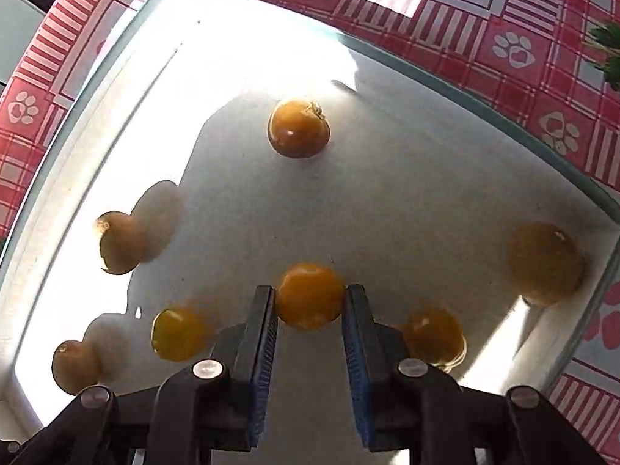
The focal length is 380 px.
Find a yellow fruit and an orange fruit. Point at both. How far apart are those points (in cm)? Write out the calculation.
Yellow fruit: at (545, 264), depth ≈ 10.0 cm
Orange fruit: at (311, 292), depth ≈ 11.6 cm
Difference in the image plane ≈ 7.4 cm
Depth difference = 11.6 − 10.0 = 1.6 cm
Distance = √(difference in the image plane² + depth difference²) = √(7.4² + 1.6²) = 7.6 cm
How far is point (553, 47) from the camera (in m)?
0.129
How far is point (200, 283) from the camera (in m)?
0.147
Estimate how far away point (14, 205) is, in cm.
17.0
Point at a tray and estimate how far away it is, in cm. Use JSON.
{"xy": [419, 187], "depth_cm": 13.2}
